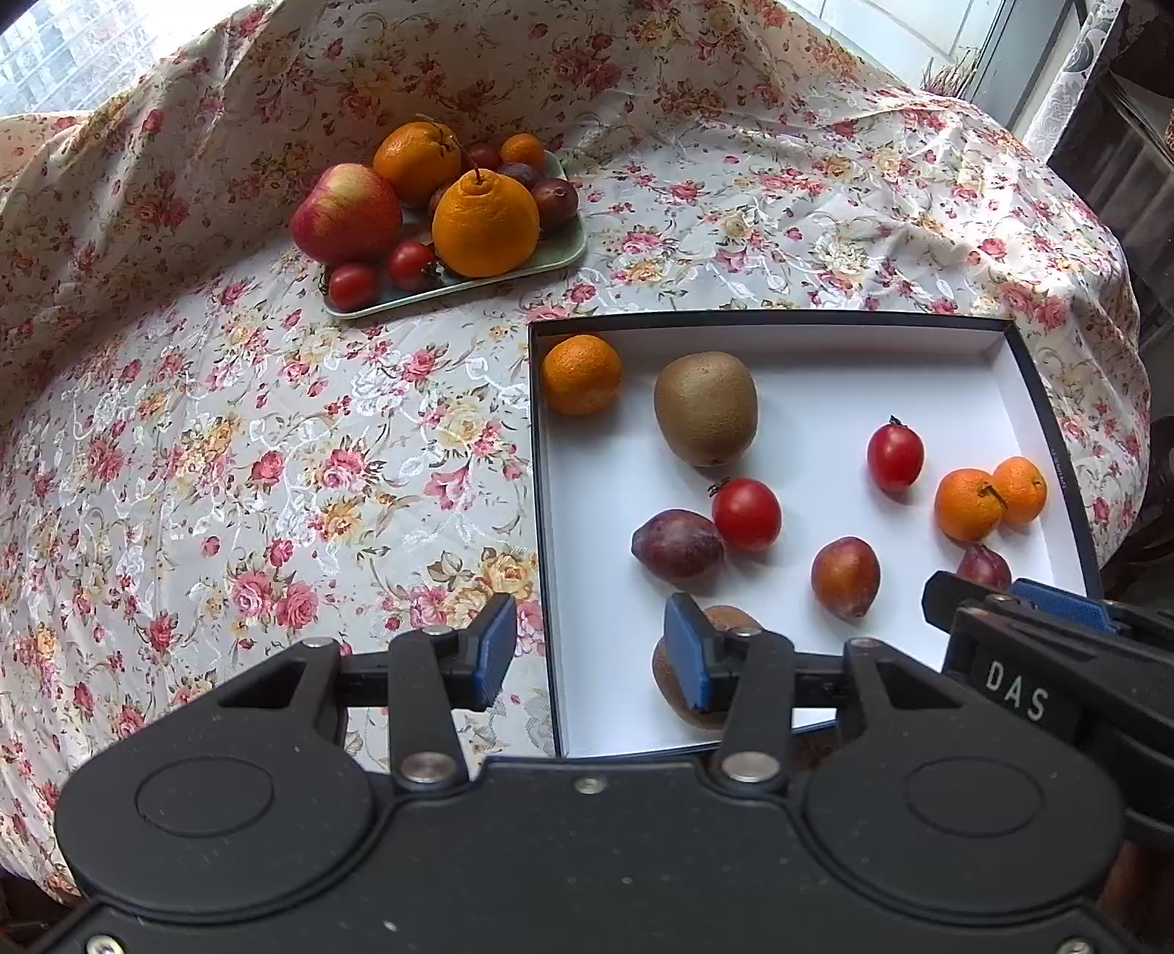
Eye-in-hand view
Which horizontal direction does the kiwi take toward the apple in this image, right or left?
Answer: Left
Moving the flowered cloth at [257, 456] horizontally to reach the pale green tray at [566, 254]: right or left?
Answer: Right
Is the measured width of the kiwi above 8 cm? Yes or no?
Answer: No
